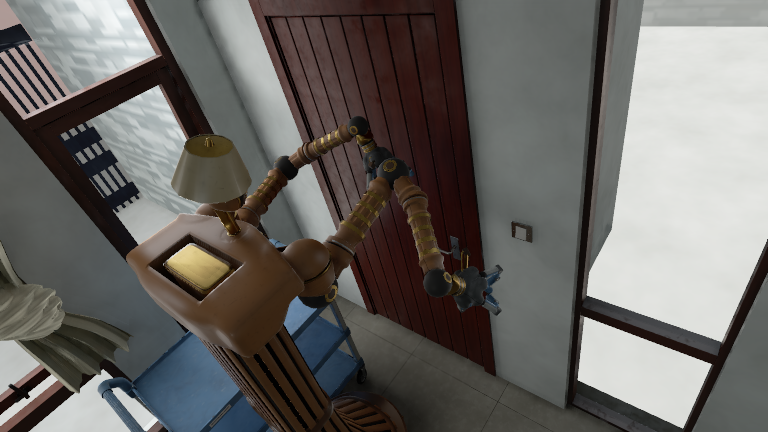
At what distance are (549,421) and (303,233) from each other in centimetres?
190.6

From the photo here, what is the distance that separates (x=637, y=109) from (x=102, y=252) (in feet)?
15.804

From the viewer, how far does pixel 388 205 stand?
7.291 feet

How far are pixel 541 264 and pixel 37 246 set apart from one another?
7.055 feet

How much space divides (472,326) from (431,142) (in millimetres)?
1181

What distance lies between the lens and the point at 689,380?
7.838ft

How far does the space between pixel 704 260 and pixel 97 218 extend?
364.5 centimetres

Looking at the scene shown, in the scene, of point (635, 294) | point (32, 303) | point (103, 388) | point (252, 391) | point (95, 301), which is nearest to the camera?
point (252, 391)

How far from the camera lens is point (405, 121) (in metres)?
1.778

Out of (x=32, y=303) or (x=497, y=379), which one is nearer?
(x=32, y=303)

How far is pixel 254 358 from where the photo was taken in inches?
52.05

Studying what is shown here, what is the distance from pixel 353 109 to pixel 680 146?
3.427m

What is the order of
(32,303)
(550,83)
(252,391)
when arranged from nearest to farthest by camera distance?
(550,83) < (252,391) < (32,303)

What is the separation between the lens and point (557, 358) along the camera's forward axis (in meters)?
2.134

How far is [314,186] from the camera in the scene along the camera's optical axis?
8.428 feet

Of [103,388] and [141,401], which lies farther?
[141,401]

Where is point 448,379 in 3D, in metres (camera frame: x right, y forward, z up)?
(0.393, 2.667, -0.997)

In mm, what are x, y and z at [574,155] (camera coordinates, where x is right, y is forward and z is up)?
(608, 1395, 193)

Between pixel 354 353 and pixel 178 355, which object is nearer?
pixel 178 355

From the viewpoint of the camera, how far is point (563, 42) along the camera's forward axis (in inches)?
47.32

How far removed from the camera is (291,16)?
71.44 inches

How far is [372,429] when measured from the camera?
210.1 centimetres

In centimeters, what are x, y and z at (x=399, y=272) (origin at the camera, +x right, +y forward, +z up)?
(9.2, 258.4, -33.4)
